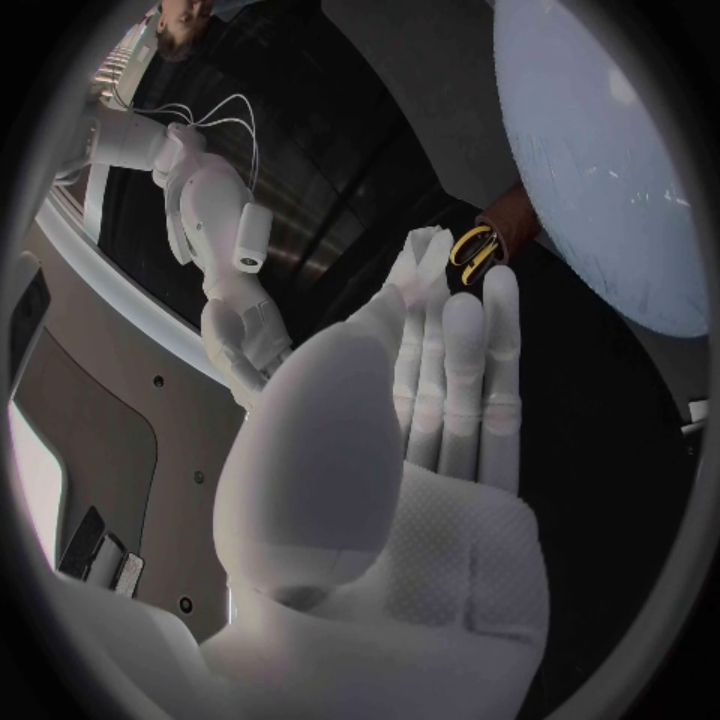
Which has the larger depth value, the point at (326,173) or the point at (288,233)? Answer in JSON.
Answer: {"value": "point at (288,233)"}
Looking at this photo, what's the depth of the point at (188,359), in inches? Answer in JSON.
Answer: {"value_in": 45.2}
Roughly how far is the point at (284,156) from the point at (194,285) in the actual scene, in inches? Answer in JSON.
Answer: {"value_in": 35.4}
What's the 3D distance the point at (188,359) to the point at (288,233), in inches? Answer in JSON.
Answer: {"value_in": 40.0}
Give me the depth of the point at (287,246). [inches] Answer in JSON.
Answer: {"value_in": 41.7}
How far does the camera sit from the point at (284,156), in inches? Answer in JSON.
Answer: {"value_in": 29.7}
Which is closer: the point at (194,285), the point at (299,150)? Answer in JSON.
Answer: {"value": "point at (299,150)"}
